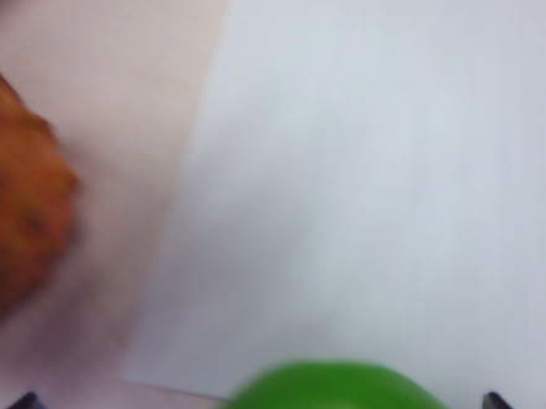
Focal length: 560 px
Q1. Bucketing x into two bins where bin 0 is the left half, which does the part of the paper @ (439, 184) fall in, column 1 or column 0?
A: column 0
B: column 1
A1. B

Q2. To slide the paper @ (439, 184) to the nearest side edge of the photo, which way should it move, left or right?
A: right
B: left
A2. A

